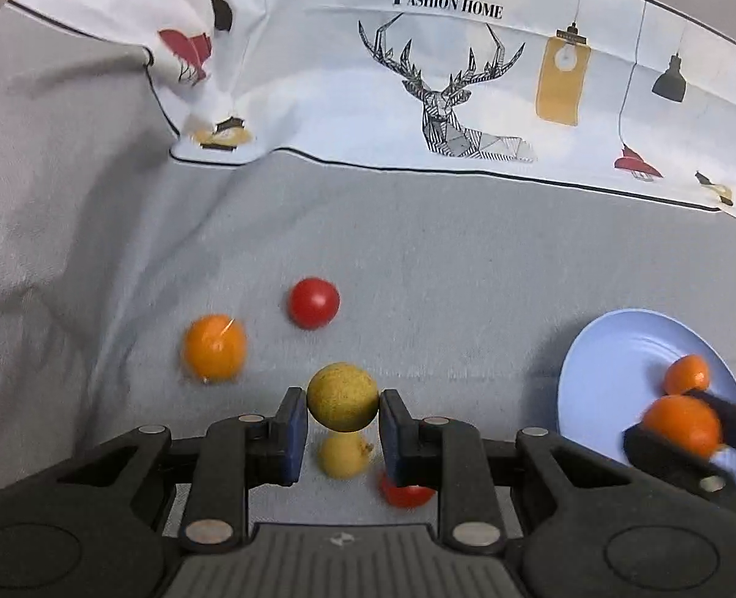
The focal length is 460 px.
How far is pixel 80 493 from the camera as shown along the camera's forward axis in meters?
0.061

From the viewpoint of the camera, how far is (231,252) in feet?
1.039

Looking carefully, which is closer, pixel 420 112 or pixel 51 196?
pixel 51 196

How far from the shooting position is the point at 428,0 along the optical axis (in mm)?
414

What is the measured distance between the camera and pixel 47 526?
51 millimetres

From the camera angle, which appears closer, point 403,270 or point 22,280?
point 22,280

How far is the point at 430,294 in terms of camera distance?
32.8 centimetres

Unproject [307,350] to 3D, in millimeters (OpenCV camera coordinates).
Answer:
(-39, 33, 287)

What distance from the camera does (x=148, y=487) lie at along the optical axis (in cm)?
7.2

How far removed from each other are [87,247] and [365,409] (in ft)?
0.603

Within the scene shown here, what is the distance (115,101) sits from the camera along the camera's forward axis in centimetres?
24.2

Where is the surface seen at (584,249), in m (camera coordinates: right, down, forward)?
(0.198, -0.044, 0.380)

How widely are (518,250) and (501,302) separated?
60mm

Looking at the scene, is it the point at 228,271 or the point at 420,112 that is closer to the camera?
the point at 228,271

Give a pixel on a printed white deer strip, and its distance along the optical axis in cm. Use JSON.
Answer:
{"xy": [450, 89], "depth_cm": 48.3}

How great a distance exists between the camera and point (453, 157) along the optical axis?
1.415ft

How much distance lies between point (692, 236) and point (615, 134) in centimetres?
17.5

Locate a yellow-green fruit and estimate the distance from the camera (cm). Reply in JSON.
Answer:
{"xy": [343, 398], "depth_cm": 14.7}

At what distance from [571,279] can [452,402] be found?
0.532 feet

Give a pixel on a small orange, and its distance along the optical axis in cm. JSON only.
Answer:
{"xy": [686, 373], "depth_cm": 27.6}
